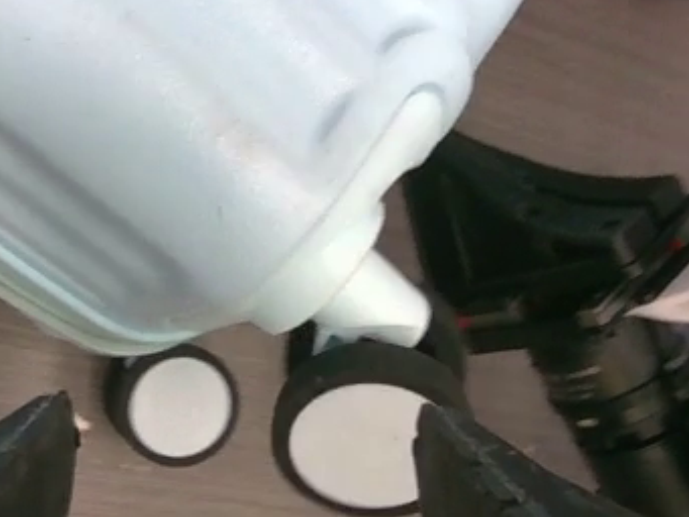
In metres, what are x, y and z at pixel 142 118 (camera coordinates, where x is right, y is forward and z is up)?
(-0.044, 0.187, 0.030)

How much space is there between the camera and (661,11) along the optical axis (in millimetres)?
615

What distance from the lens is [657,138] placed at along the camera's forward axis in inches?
23.72

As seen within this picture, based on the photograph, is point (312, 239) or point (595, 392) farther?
point (595, 392)

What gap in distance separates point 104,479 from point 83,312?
0.176 metres

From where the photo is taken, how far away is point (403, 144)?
0.704 ft

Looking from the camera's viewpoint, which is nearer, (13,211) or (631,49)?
(13,211)

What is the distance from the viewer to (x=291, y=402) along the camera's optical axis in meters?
0.228

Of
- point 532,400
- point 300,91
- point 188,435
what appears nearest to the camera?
point 300,91

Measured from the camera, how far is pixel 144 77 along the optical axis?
0.185 metres

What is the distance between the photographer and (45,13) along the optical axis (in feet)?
0.583

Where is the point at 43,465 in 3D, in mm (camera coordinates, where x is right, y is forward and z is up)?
(-45, 124, -31)

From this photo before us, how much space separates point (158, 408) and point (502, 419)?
0.229 meters

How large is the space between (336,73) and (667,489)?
0.761 feet

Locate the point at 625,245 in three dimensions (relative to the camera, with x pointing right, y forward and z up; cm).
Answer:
(9.7, 31.7, 0.4)

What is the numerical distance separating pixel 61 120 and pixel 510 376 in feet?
1.273

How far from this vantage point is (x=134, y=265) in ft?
0.716

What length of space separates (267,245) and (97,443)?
0.247 metres

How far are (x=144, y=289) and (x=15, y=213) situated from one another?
40 millimetres

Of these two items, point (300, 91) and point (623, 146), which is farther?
point (623, 146)

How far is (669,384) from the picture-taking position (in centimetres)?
34.5

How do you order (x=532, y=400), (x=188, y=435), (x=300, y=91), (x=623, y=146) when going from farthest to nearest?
(x=623, y=146)
(x=532, y=400)
(x=188, y=435)
(x=300, y=91)

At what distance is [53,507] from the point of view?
133 millimetres
